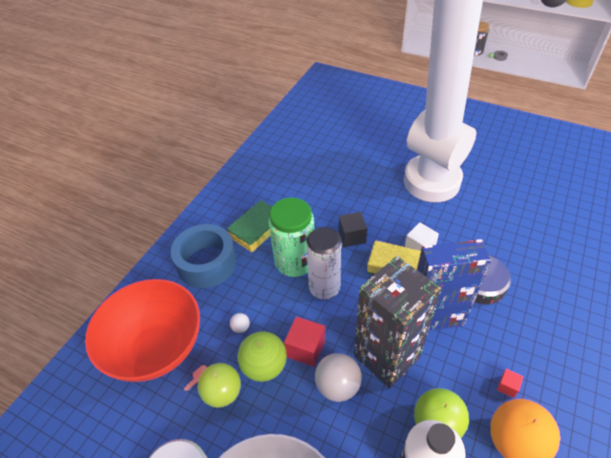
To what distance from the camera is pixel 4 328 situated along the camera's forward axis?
1.54 metres

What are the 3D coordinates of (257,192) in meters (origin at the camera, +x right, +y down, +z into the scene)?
(-0.099, -0.075, 1.003)

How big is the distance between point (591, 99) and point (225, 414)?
2213mm

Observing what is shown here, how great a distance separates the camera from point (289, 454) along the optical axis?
631 millimetres

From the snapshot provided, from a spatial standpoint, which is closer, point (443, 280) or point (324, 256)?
point (443, 280)

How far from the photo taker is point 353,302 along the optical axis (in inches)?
32.40

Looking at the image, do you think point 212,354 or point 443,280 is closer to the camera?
point 443,280

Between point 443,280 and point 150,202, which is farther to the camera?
point 150,202

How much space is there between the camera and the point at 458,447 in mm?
558

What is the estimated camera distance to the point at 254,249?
2.959ft

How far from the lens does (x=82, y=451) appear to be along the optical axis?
68.5cm

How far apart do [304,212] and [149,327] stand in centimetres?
31.6

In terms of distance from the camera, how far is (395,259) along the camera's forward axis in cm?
63.8

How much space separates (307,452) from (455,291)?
0.983 ft

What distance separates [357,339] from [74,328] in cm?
115.2

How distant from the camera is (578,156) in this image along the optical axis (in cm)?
103.7

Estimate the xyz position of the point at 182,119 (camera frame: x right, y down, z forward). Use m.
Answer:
(-0.552, -0.492, 2.210)
